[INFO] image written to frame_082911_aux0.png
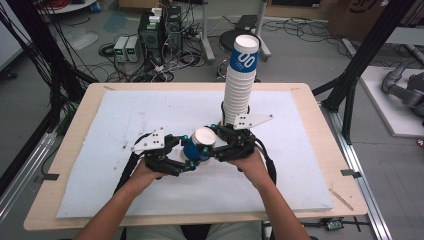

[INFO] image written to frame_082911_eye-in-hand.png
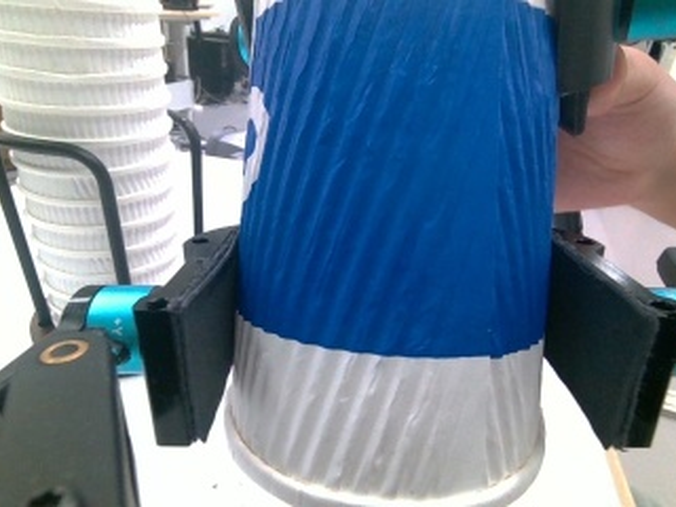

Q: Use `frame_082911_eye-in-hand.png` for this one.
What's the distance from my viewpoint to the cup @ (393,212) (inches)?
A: 2.6 inches
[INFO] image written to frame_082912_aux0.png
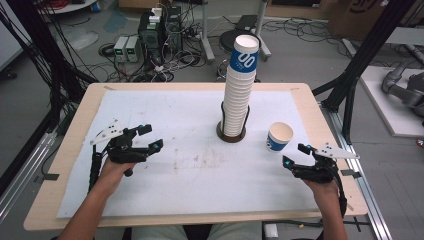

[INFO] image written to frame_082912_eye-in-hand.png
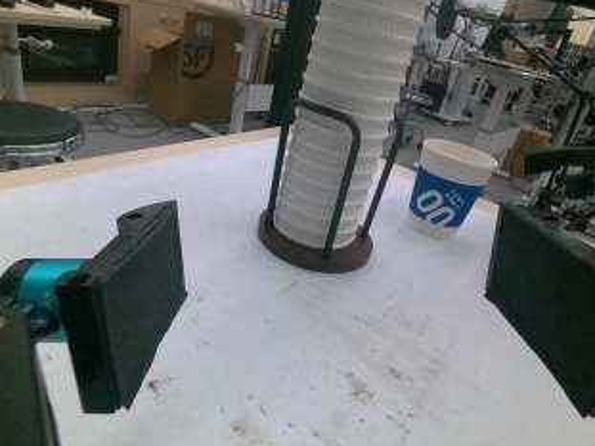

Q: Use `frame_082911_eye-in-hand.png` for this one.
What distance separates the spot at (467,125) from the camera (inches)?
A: 2.6 inches
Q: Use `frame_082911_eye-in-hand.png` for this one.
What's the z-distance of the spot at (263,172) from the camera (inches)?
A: 3.1 inches
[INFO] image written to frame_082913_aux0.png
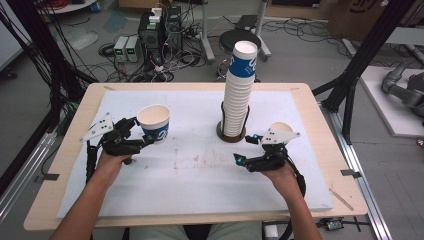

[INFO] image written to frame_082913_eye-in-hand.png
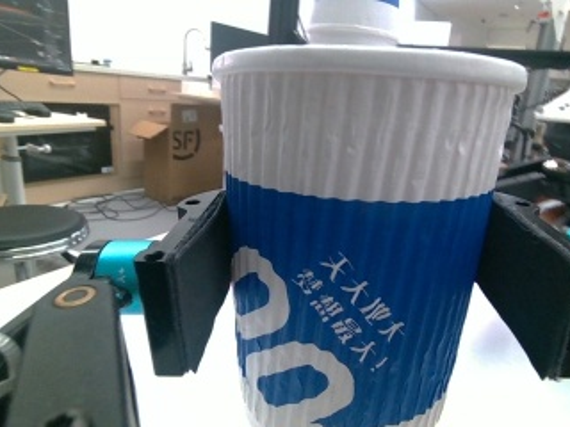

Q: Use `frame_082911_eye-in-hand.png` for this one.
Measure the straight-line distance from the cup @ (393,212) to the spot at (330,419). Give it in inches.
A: 1.3 inches
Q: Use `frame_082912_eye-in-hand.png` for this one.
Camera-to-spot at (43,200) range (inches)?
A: 13.8 inches
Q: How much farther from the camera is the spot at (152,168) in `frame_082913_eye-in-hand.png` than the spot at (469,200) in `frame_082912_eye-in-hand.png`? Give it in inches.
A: 86.9 inches
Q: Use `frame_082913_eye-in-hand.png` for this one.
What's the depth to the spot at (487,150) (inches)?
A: 2.8 inches
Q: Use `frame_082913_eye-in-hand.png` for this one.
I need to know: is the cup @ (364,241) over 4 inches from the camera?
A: No
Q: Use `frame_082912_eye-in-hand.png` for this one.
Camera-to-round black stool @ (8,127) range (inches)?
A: 38.4 inches
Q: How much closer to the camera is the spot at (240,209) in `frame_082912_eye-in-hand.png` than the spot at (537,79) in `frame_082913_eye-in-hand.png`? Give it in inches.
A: 48.2 inches
